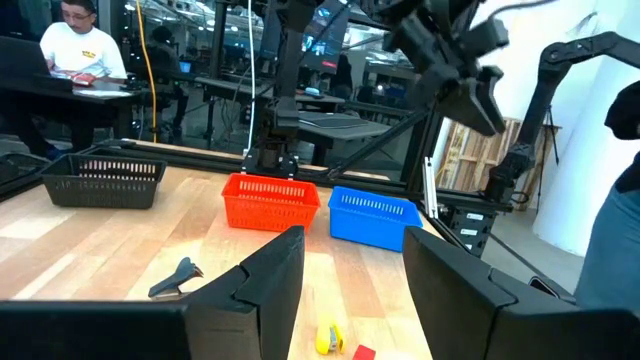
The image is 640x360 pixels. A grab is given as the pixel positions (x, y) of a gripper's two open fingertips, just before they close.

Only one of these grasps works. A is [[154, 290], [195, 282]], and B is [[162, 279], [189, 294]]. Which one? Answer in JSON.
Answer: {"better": "B", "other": "finger_hits_object"}

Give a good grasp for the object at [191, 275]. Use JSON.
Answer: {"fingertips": [[165, 269], [190, 299]]}

